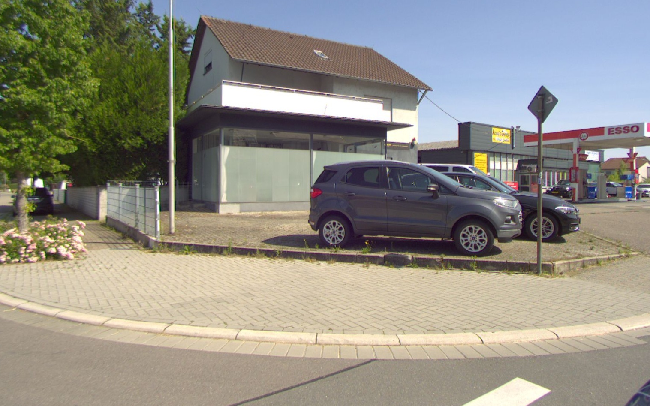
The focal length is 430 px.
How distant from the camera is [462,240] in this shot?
7437mm

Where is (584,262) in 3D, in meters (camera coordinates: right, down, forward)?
(4.28, 0.93, 7.26)

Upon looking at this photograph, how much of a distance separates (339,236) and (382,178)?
4.43 feet

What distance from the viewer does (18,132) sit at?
8106 mm

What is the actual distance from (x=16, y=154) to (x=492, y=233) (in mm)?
9274

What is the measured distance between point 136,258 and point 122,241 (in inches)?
113

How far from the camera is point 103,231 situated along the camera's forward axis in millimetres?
13214

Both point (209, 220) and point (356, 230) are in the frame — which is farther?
point (209, 220)

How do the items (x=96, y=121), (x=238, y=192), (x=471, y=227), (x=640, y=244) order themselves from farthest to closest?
(x=96, y=121) → (x=238, y=192) → (x=640, y=244) → (x=471, y=227)

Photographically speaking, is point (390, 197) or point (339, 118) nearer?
point (390, 197)

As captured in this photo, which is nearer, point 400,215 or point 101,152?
point 400,215

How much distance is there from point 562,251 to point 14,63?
37.3ft

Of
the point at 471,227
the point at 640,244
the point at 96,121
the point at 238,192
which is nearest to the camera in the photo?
the point at 471,227

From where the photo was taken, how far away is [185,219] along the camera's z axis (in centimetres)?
1333

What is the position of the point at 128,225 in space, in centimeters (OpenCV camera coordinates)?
(-535, 59, 1144)

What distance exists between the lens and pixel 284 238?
9.29 m

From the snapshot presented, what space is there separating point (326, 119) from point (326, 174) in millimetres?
8703

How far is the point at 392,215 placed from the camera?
25.6 ft

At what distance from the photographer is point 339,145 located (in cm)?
2174

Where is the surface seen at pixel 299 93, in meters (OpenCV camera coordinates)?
(-1.03, -4.20, 16.75)

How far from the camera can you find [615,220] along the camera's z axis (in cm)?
1465

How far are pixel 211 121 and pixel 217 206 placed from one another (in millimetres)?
3152

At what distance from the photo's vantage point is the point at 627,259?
25.8 feet
